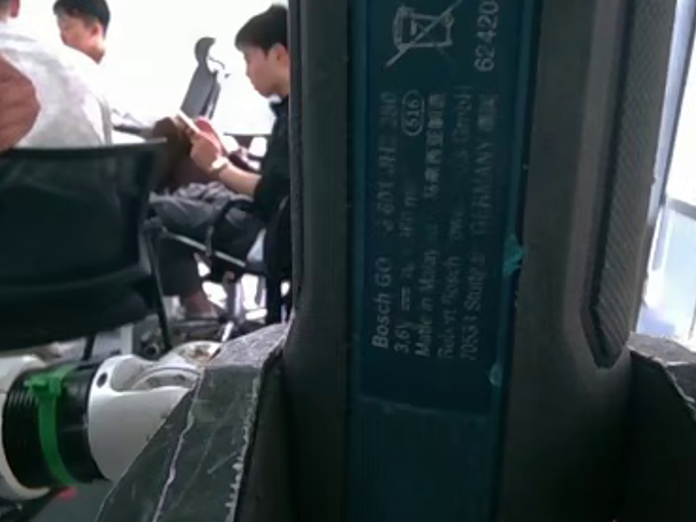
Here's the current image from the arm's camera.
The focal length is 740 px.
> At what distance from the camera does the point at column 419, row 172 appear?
6.3 cm
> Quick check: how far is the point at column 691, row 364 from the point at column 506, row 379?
2.0 cm
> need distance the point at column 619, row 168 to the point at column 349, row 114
2.4 cm
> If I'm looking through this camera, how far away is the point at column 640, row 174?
6.4 cm
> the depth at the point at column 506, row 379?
6.8 cm
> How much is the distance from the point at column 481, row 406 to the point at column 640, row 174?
2.5 cm
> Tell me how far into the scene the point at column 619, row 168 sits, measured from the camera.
6.3 cm
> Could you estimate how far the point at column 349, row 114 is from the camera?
6.4 cm
